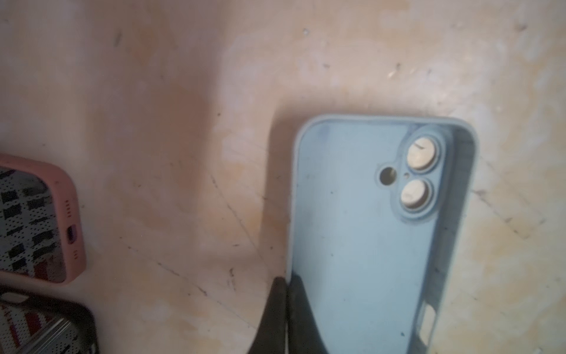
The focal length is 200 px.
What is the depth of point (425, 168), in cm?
9.0
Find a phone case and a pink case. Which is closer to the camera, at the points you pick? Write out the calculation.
Phone case: at (378, 211), depth ≈ 9.3 cm
Pink case: at (54, 227), depth ≈ 11.4 cm
Depths: 9.3 < 11.4
Closer: phone case
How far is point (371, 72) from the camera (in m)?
0.084
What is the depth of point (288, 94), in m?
0.090
